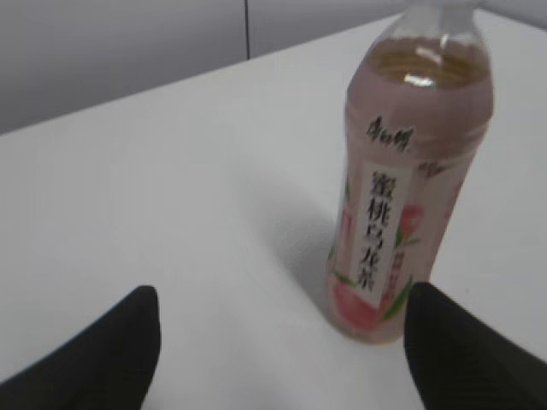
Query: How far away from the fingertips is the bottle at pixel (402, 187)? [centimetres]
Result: 9.4 centimetres.
